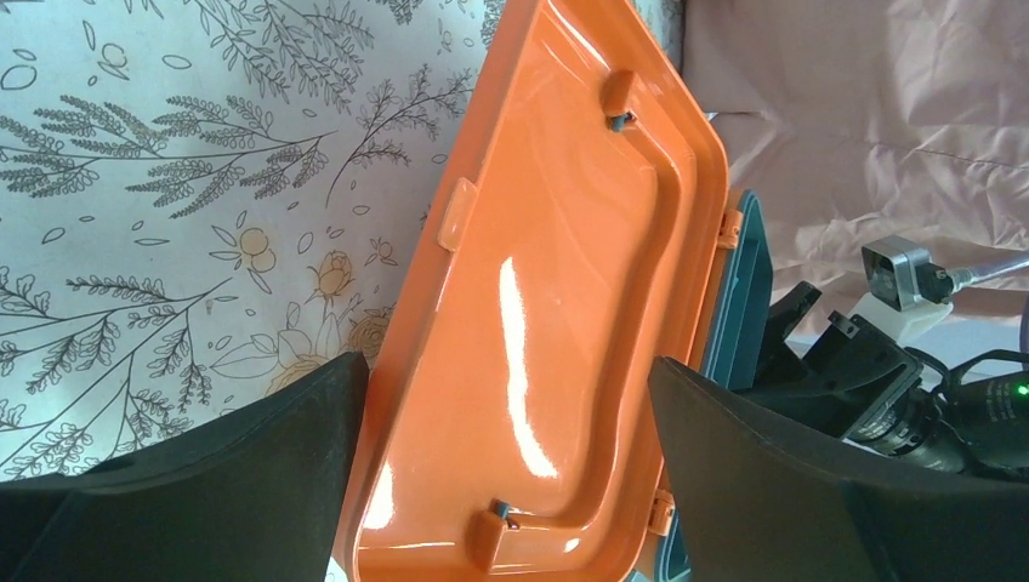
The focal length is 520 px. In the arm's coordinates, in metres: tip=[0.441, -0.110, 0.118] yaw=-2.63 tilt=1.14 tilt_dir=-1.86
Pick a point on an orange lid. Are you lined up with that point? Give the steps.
Orange lid: at (505, 473)
Spot straight below the gripper: (440, 348)
Gap right in the image: about 0.027 m
Gap up in the image: about -0.053 m
Image right, in the arm's axes = (cos(yaw), sin(yaw)) = (cos(-2.63), sin(-2.63)) = (-0.872, -0.490)
Image up, in the arm's axes = (-sin(yaw), cos(yaw)) = (0.490, -0.872)
Move = gap right * image right + gap up * image up = 0.027 * (-0.872, -0.490) + (-0.053) * (0.490, -0.872) = (-0.050, 0.033) m
Goal = tip + move = (0.441, -0.110) + (-0.050, 0.033) = (0.391, -0.077) m
Distance to move = sqrt((-0.050)^2 + 0.033^2) = 0.060 m
Lined up (within 0.02 m)? 0.060 >= 0.02, so no
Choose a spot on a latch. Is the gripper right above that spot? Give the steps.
Latch: at (734, 217)
Spot straight below the gripper: (440, 348)
Gap right in the image: about 0.155 m
Gap up in the image: about 0.038 m
Image right, in the arm's axes = (cos(yaw), sin(yaw)) = (cos(-2.63), sin(-2.63)) = (-0.872, -0.490)
Image up, in the arm's axes = (-sin(yaw), cos(yaw)) = (0.490, -0.872)
Move = gap right * image right + gap up * image up = 0.155 * (-0.872, -0.490) + 0.038 * (0.490, -0.872) = (-0.117, -0.109) m
Goal = tip + move = (0.441, -0.110) + (-0.117, -0.109) = (0.324, -0.219) m
Distance to move = sqrt((-0.117)^2 + (-0.109)^2) = 0.160 m
Lined up (within 0.02 m)? 0.160 >= 0.02, so no
